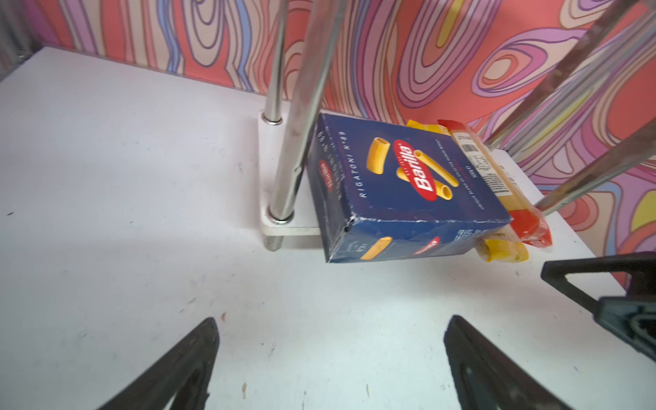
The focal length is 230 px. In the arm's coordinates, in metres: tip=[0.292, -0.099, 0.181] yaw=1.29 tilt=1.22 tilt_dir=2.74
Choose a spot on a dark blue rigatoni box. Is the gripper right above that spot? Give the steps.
Dark blue rigatoni box: pixel (406, 202)
Going straight down, the gripper lands at: (267, 384)
Error right in the image ≈ 0.090 m
Error up in the image ≈ 0.120 m
Image right, in the arm's axes = (cos(yaw), sin(yaw)) = (cos(1.29), sin(1.29)) = (0.277, 0.961)
Image up, in the arm's axes = (-sin(yaw), cos(yaw)) = (-0.961, 0.277)
Move = error right × image right + error up × image up = 0.090 × (0.277, 0.961) + 0.120 × (-0.961, 0.277) = (-0.090, 0.120) m
New position = tip + move = (0.292, -0.099) + (-0.090, 0.120) = (0.202, 0.021) m
Length of the move = √((-0.090)² + 0.120²) = 0.150 m
Lined up (within 0.02 m)? 0.150 ≥ 0.02, so no
